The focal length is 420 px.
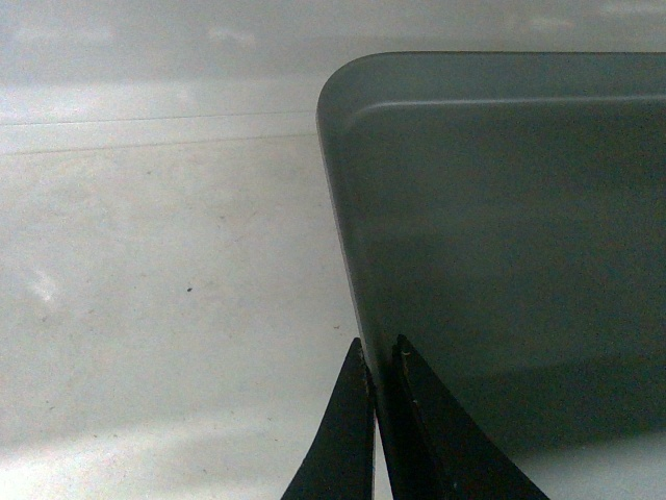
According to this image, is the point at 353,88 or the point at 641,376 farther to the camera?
the point at 353,88

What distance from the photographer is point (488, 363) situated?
105 millimetres

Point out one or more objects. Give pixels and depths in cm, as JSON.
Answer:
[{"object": "tray", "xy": [501, 241], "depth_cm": 12.8}]

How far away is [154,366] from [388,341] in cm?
14.7

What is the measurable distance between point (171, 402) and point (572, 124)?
0.213 metres

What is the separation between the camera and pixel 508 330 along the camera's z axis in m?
0.110

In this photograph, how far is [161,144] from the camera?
12.29 inches

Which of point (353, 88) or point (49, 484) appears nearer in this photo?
point (353, 88)

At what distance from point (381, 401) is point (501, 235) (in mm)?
69

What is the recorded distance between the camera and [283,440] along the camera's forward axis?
18.8 centimetres

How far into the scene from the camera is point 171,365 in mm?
207

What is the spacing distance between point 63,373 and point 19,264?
8.3 cm

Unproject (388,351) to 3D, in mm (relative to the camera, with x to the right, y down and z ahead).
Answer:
(11, 22, 97)

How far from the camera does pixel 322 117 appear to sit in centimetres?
14.5

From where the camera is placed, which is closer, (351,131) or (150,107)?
(351,131)

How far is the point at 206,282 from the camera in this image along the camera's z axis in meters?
0.238

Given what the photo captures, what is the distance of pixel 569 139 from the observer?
0.162 metres

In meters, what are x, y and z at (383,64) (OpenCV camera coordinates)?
(0.015, -0.070, 0.150)
